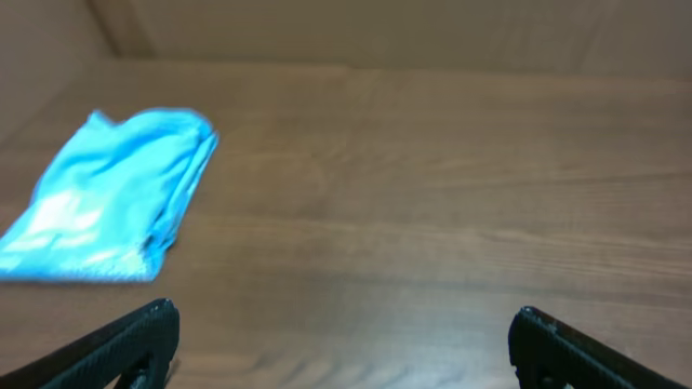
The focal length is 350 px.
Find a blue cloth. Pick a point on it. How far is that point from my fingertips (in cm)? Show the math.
Where the fingertips would meet: pixel (343, 320), depth ~ 9.5 cm
Blue cloth: pixel (92, 233), depth ~ 37.1 cm
Ahead = object depth - fingertip depth = 37.1 - 9.5 = 27.6 cm
Right of the fingertips ~ -27.1 cm
Down from the fingertips ~ 0.7 cm
Total distance = sqrt(ahead**2 + right**2 + down**2) = sqrt(27.6**2 + (-27.1)**2 + 0.7**2) = 38.7 cm
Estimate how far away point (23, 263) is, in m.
0.354
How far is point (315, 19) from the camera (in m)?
0.616
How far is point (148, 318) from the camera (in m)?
0.082
